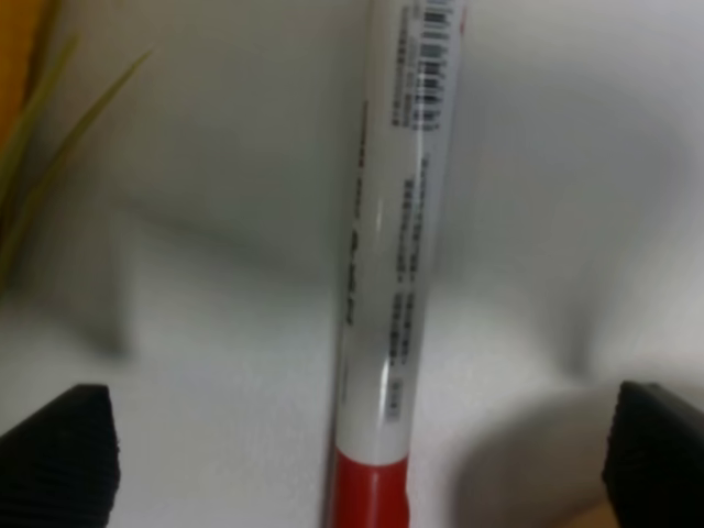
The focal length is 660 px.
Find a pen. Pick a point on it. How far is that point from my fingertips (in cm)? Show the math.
Where the fingertips would meet: pixel (376, 438), depth ≈ 12.0 cm
Pen: pixel (391, 276), depth ≈ 12.2 cm
Forward = object depth − fingertip depth = 12.2 − 12.0 = 0.2 cm
Right of the fingertips ≈ 0.3 cm
Down from the fingertips ≈ -2.9 cm
Straight-line distance = √(forward² + right² + down²) = √(0.2² + 0.3² + (-2.9)²) = 2.9 cm
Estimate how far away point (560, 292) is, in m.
0.14
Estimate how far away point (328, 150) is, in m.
0.13
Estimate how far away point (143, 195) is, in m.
0.13
